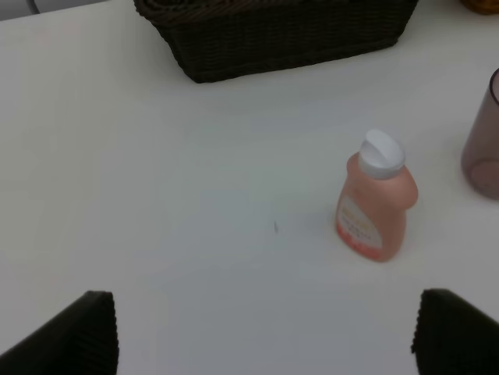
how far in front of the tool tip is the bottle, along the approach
approximately 181 mm
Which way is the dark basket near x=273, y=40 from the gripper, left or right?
right
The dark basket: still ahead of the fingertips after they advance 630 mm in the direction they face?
no
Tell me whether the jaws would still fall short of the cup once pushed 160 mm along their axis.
yes
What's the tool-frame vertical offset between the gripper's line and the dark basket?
up: 29 mm
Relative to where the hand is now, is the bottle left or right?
right
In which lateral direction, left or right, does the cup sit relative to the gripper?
right
